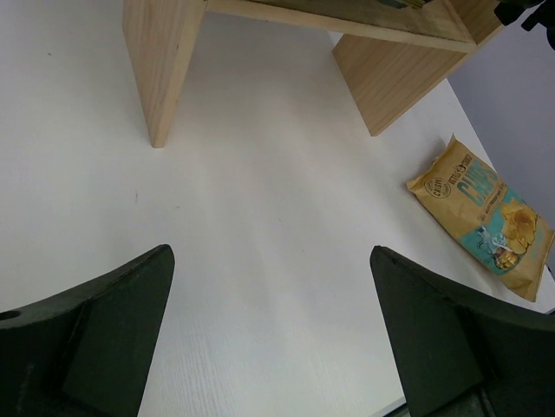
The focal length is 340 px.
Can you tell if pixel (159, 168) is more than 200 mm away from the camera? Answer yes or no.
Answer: Yes
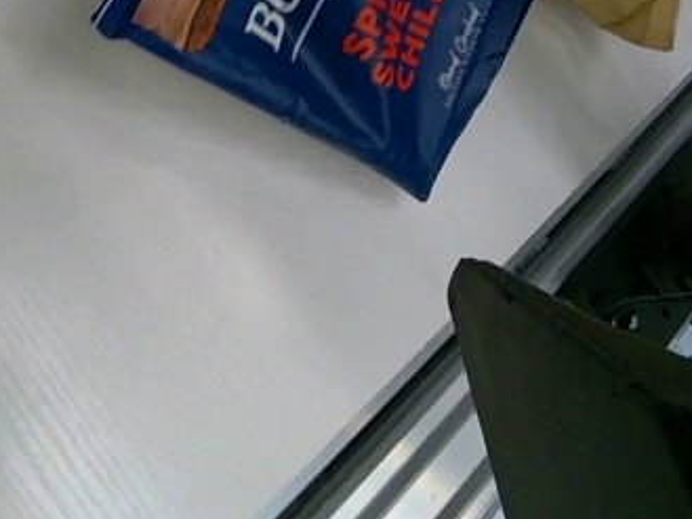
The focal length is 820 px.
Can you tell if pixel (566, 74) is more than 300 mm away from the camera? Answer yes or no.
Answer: Yes
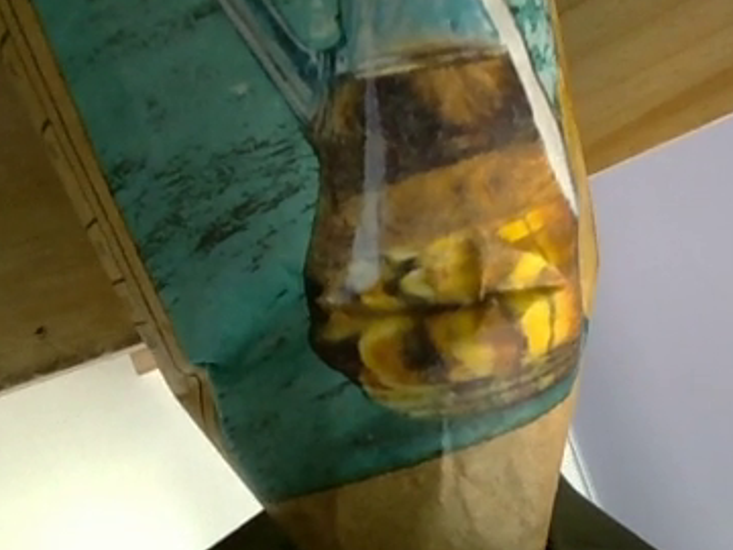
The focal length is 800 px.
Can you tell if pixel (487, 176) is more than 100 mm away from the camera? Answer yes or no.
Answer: No
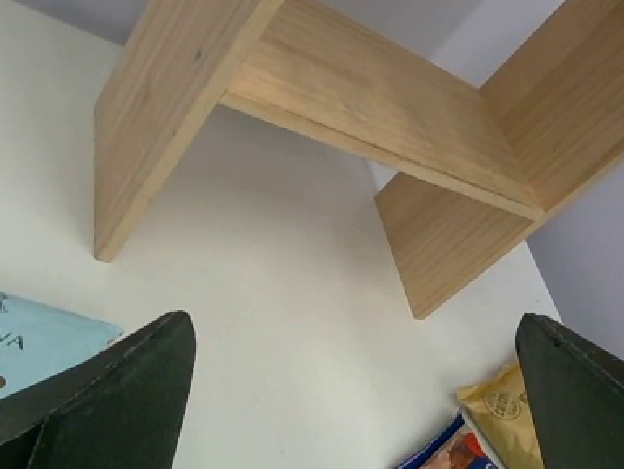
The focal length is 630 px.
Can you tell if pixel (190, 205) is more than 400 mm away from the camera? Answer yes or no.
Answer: Yes
